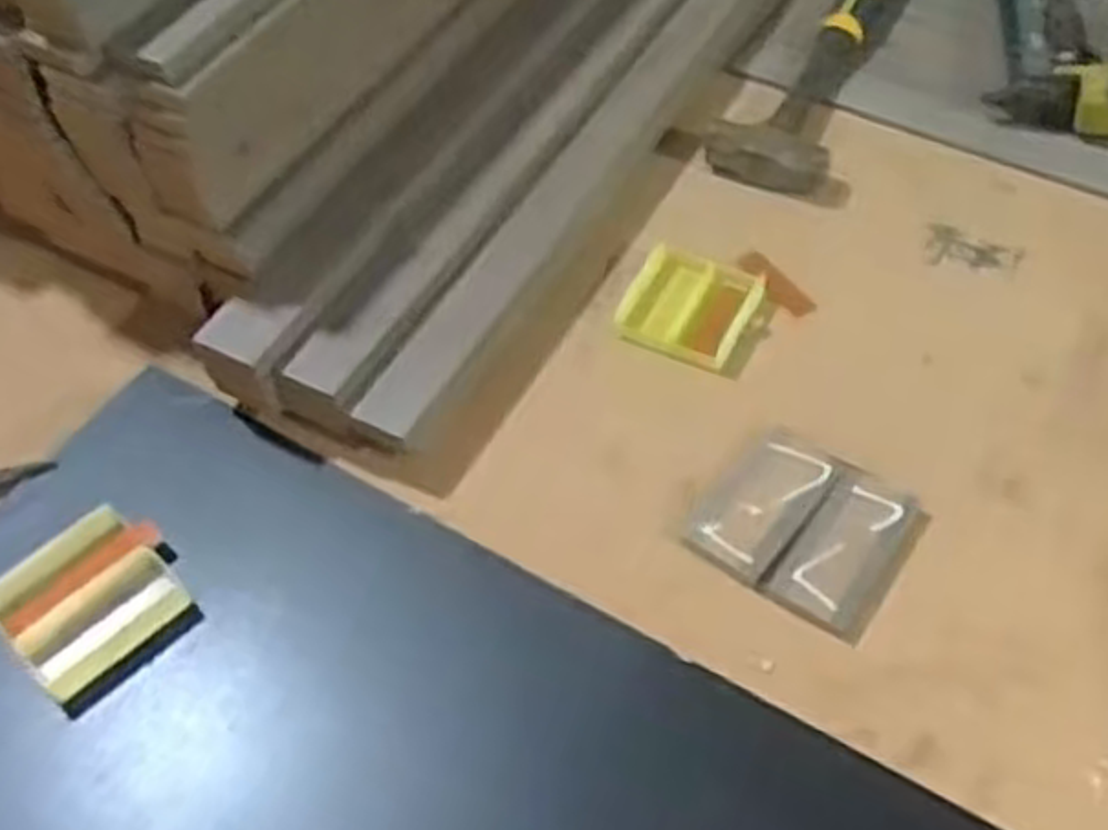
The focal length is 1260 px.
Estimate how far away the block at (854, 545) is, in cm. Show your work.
Opposite edges: (884, 484), (807, 621)
Physical span ≈ 7.2 cm
Span in the image = √((884 - 807)² + (621 - 484)²) = 157 px
Distance from the camera = focal length · physical span / span in the image = 1260 · 7.2 / 157 = 57.8 cm
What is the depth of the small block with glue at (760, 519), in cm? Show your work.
Opposite edges: (801, 445), (712, 563)
Physical span ≈ 7.0 cm
Span in the image = √((801 - 712)² + (563 - 445)²) = 148 px
Distance from the camera = focal length · physical span / span in the image = 1260 · 7.0 / 148 = 59.6 cm
